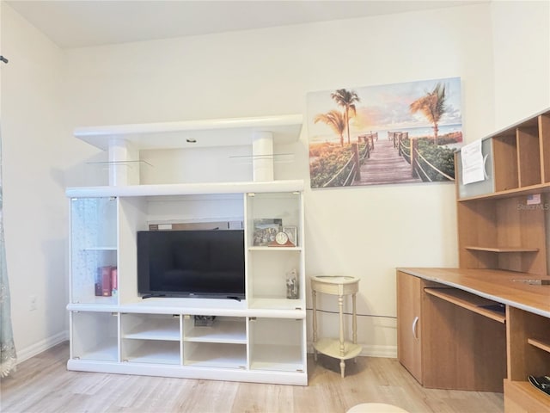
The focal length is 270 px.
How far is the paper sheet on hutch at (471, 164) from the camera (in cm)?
202.1
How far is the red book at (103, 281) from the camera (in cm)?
246.1
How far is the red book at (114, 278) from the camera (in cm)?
245.9
